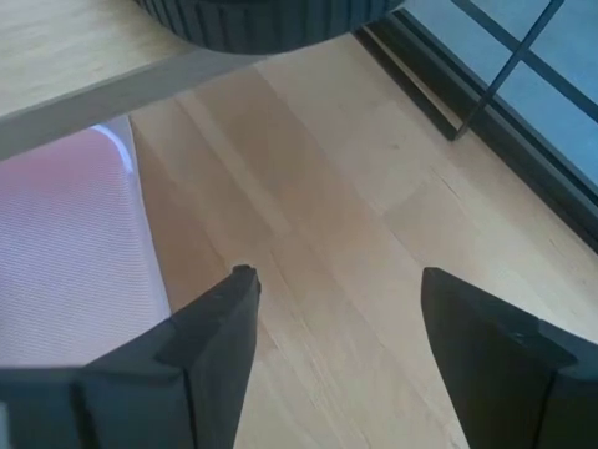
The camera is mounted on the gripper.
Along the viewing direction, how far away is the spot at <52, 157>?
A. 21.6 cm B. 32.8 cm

A.

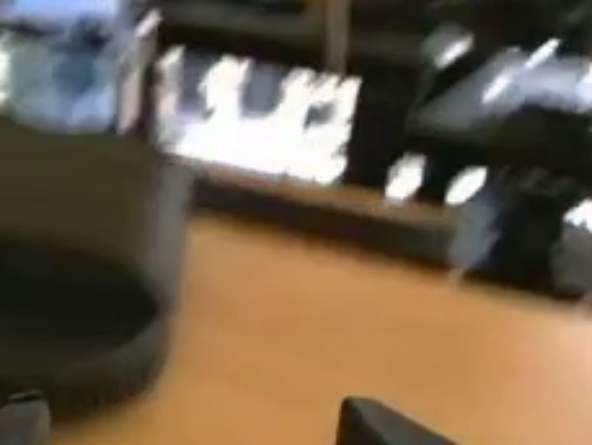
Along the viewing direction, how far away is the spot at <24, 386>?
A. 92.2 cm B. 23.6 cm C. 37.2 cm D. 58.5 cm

B.

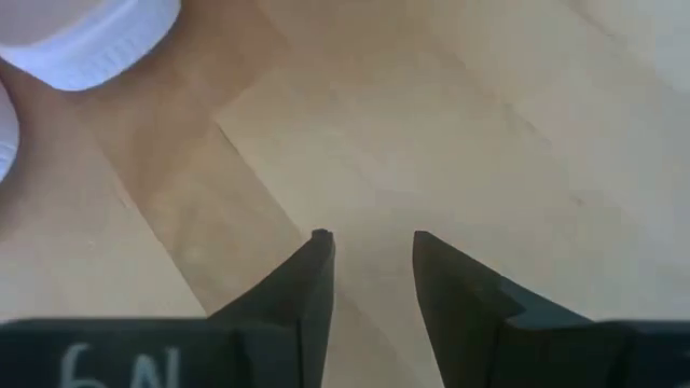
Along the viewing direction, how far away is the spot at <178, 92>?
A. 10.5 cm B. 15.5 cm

B.

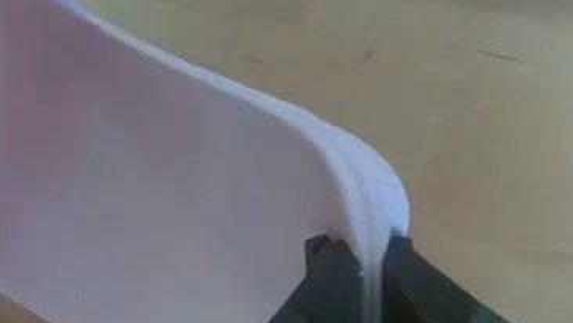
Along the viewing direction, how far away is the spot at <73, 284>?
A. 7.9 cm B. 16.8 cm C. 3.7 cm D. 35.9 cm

B.

